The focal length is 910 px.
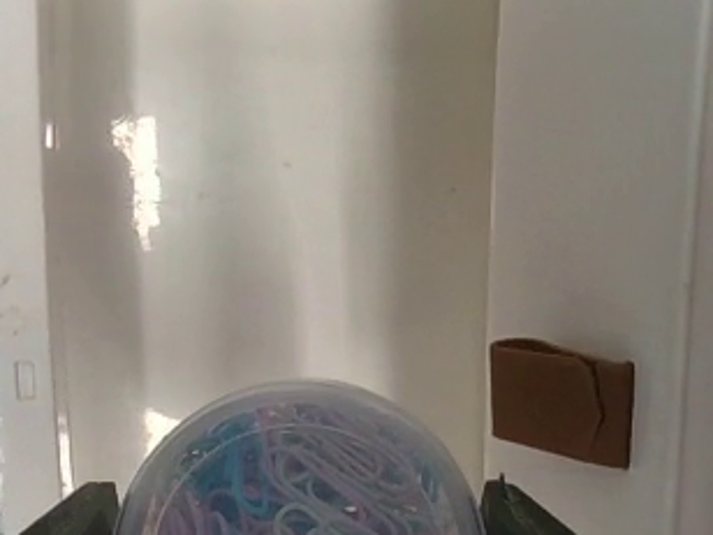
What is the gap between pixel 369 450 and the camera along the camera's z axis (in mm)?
144

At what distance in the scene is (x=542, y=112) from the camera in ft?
0.657

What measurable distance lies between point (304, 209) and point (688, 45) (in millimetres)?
153

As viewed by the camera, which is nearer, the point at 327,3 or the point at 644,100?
the point at 644,100

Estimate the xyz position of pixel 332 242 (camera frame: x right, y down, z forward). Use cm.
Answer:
(-0.8, -0.8, 29.4)

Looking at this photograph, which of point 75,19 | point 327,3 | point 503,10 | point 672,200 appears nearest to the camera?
point 672,200

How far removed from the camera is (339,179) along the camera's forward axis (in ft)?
0.960

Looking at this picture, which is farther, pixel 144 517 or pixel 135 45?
pixel 135 45

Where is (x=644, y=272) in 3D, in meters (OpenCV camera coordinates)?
(0.051, 0.001, 0.166)

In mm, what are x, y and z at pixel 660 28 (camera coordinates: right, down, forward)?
(51, -40, 163)

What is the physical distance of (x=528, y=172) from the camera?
20.5 centimetres

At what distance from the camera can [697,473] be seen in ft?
0.494

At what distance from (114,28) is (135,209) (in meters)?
0.052

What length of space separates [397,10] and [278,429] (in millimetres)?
184

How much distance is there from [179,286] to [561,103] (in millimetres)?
136

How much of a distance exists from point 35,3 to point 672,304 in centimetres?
14.0

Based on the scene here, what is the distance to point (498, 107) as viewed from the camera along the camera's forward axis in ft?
0.721

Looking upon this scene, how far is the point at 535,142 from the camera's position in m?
0.202

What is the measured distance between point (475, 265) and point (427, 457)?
6.35 inches

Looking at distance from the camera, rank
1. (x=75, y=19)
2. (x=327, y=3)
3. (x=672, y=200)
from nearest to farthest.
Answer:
(x=672, y=200) → (x=75, y=19) → (x=327, y=3)

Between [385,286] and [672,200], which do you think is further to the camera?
[385,286]

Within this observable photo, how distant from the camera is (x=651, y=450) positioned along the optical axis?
16.3 cm

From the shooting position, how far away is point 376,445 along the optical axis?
144mm
